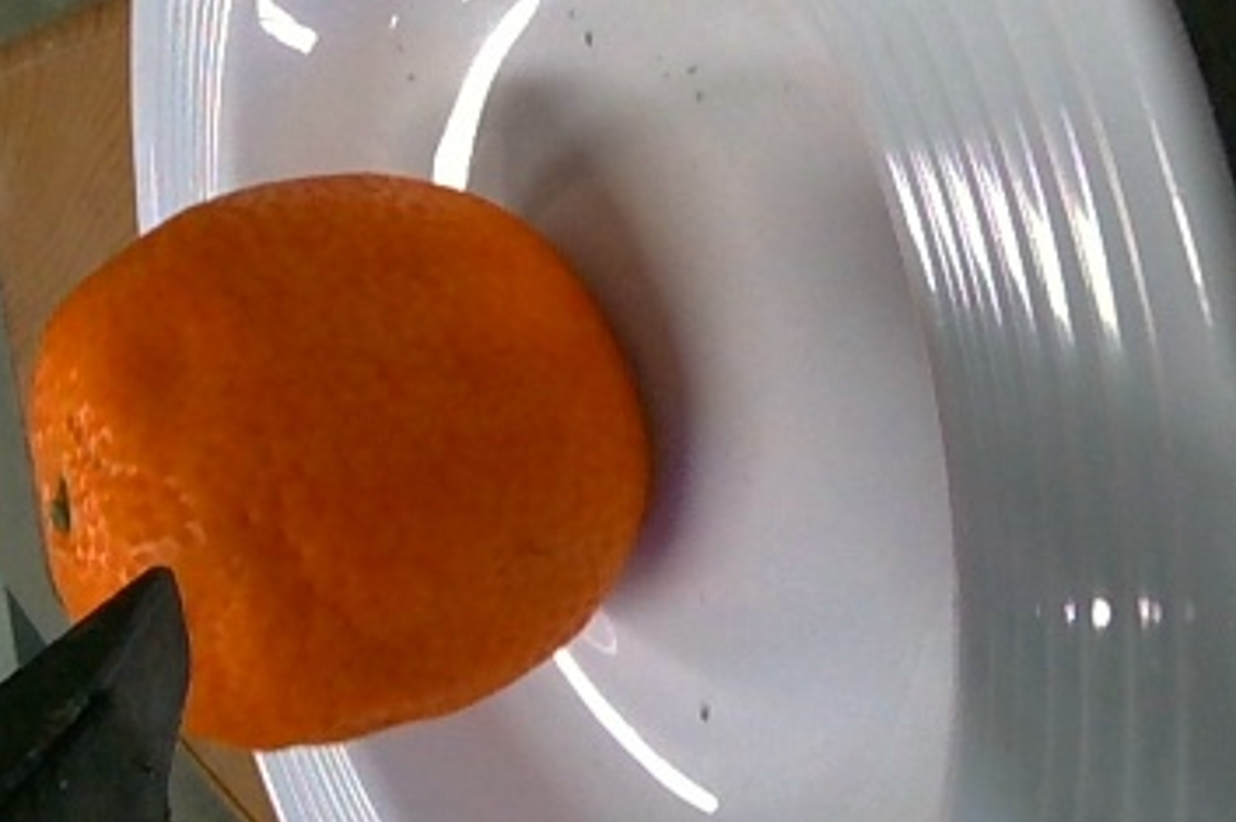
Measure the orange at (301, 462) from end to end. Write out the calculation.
Physical size ≈ 6.8 cm
Endpoints: (47, 528), (630, 377)
Size in the image = √((630 − 47)² + (528 − 377)²) = 602 px
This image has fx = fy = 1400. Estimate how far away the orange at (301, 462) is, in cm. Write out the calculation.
Distance = focal length × physical size ÷ size in the image = 1400 × 6.8 ÷ 602 = 15.8 cm
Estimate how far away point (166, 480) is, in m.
0.142
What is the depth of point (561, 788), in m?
0.192
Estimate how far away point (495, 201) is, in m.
0.198
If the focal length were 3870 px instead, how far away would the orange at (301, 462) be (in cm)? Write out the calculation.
Distance = focal length × physical size ÷ size in the image = 3870 × 6.8 ÷ 602 = 43.7 cm
